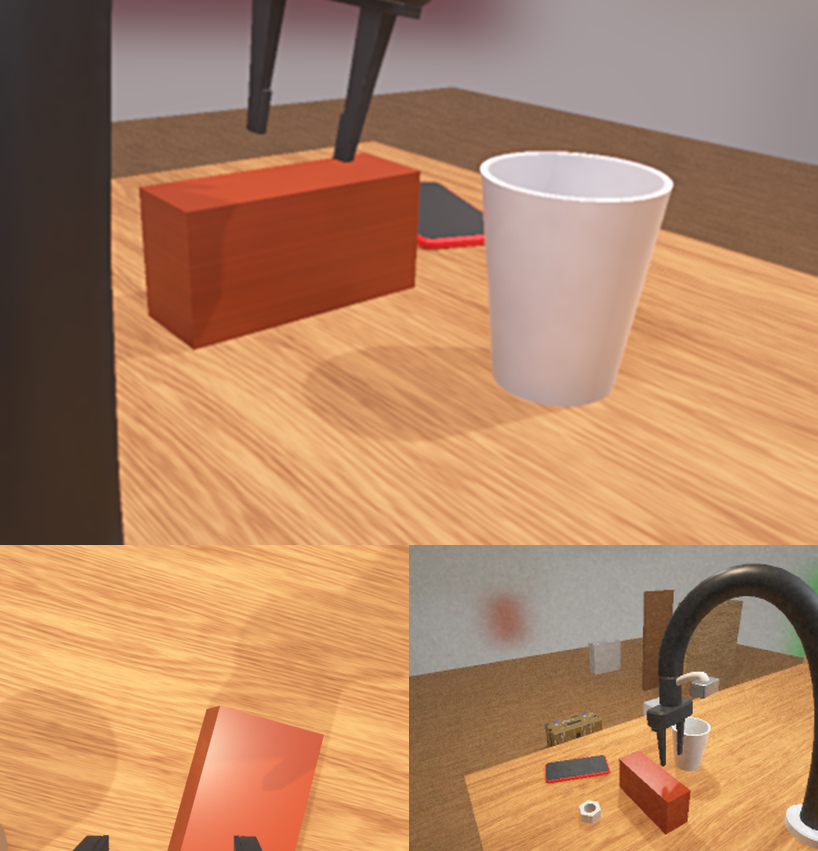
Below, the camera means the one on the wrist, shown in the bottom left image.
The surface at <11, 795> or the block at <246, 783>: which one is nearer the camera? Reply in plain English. I'd say the block at <246, 783>.
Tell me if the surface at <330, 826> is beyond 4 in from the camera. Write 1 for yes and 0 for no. 1
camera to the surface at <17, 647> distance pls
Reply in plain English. Depth: 9.8 in.
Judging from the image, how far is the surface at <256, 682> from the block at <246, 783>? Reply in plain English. Around 3.9 in, point to point.
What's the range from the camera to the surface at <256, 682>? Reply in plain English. 10.3 in from the camera.
